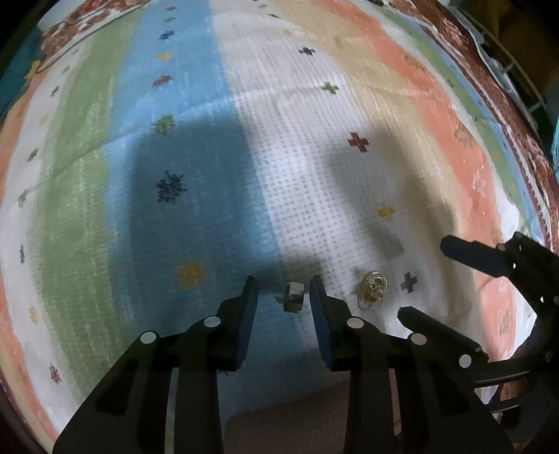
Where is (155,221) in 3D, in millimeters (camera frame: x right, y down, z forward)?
(-82, -6, 121)

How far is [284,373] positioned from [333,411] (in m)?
0.055

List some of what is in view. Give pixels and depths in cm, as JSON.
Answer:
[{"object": "small silvery jewel", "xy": [293, 296], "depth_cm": 12.1}, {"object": "striped rug", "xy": [245, 157], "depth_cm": 13.5}]

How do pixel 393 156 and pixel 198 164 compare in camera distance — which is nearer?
pixel 198 164

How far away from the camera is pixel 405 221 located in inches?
5.81

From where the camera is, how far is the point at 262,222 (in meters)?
0.131

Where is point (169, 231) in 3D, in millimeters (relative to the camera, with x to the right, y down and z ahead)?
(-71, 0, 122)

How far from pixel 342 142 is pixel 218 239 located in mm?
113

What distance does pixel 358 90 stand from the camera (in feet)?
0.534

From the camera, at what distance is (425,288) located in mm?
140

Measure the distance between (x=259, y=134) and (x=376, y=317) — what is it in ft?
0.498

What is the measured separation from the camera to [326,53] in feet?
0.560

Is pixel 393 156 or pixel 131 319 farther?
pixel 393 156

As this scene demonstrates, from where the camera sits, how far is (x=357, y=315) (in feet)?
0.427

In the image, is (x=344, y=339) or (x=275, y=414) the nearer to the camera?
(x=344, y=339)

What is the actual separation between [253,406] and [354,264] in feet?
0.396

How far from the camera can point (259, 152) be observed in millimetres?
137

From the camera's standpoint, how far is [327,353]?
2.79 inches
